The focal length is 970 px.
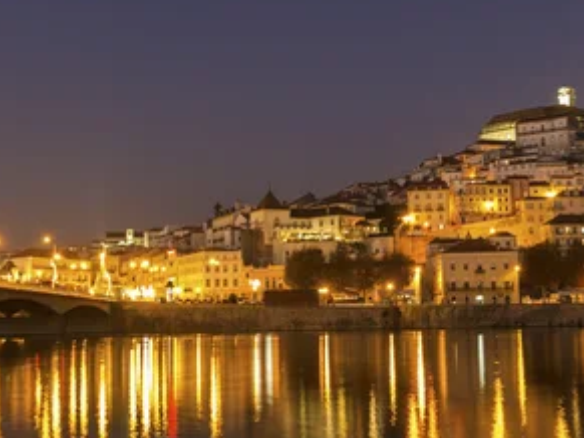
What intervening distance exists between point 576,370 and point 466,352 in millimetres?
12247

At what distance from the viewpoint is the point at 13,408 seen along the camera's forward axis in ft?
84.8

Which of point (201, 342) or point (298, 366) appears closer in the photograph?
point (298, 366)

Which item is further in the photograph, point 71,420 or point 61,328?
point 61,328

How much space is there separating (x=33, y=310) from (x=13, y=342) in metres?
9.40

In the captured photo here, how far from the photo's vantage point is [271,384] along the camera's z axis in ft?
107

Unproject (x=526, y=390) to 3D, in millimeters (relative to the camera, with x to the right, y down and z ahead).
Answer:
(7137, 5230, 29753)

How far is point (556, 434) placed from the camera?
2035cm

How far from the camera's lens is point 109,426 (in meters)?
22.4

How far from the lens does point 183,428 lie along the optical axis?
2206 cm

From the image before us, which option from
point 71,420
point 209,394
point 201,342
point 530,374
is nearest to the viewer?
point 71,420

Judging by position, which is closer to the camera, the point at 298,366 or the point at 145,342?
the point at 298,366

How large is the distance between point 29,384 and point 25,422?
34.6ft

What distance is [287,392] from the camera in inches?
1173

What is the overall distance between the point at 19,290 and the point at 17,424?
142ft

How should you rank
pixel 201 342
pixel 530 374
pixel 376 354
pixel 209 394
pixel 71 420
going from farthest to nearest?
1. pixel 201 342
2. pixel 376 354
3. pixel 530 374
4. pixel 209 394
5. pixel 71 420

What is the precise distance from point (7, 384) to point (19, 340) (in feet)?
127

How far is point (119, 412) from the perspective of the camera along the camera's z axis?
2497 cm

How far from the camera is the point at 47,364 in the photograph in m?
43.5

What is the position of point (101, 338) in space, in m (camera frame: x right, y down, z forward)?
(-14.78, 9.26, 74.83)

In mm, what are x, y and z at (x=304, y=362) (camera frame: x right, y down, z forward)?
(532, 6466, 43717)

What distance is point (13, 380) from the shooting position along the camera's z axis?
1371 inches

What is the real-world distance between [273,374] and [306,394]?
7899 millimetres
